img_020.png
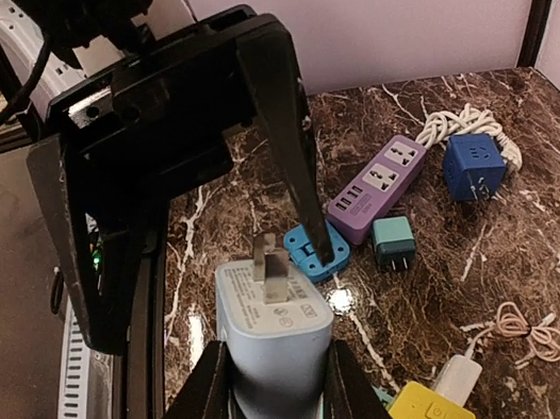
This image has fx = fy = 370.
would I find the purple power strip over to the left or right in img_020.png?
Right

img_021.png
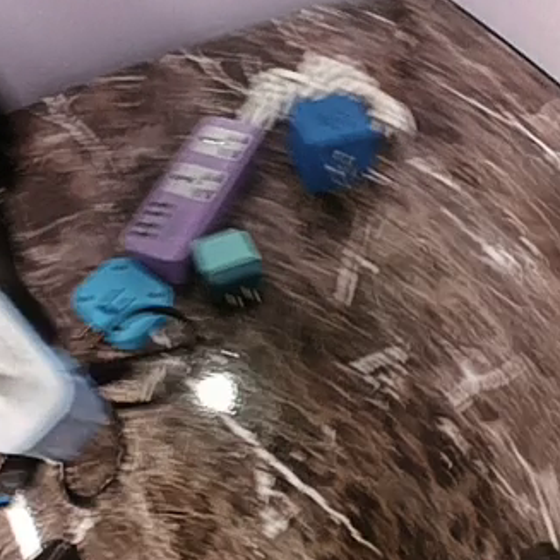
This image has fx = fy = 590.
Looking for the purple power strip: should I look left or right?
Left

